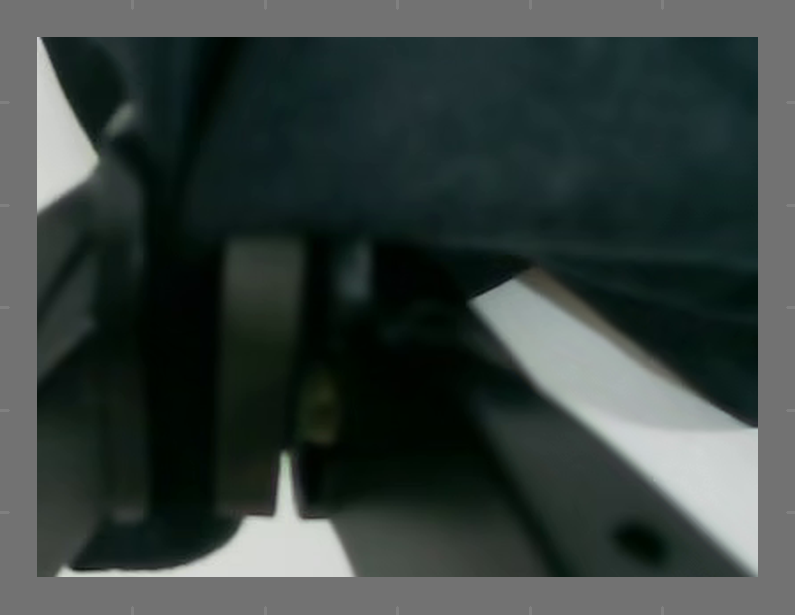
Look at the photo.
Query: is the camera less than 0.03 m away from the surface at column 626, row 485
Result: nope
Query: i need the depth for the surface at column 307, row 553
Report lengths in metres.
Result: 0.237
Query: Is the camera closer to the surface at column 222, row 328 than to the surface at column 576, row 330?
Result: yep
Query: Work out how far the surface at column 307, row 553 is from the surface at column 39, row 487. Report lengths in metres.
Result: 0.159
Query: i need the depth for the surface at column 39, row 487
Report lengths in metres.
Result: 0.083
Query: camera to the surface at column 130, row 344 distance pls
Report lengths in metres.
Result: 0.089
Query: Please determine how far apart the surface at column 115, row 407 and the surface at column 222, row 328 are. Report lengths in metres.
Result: 0.013
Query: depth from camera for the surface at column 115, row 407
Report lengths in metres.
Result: 0.092
